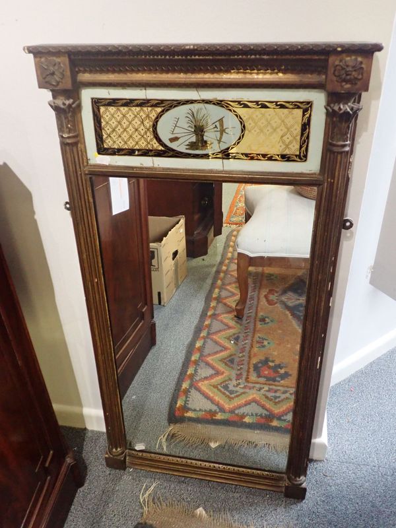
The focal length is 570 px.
### The carved cornice seen at (203, 50) or the mirror glass seen at (207, 312), which one's closer?
The carved cornice, by the look of it.

### Point (273, 66) or point (287, 374), which one's closer?
Point (273, 66), by the look of it.

### Find the distance between point (371, 21) and the camera. [inches]
Estimated at 37.0 inches.

### What's the depth to point (337, 105), in inches?
The depth is 36.4 inches.

